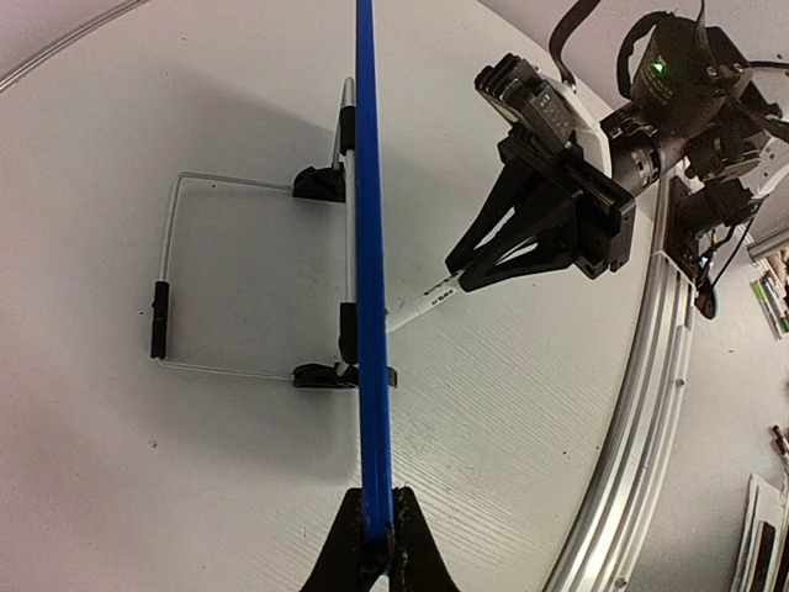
sideways alignment to the blue strip: Left 2 mm.
the blue strip vertical misalignment, end effector frame: Up 36 mm.
